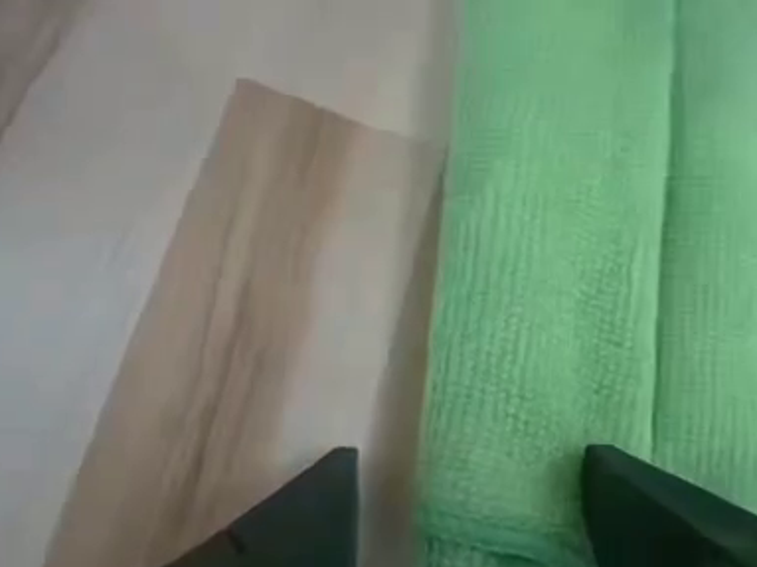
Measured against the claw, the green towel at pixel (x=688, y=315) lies right.
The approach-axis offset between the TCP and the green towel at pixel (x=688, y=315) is 2.4 centimeters.
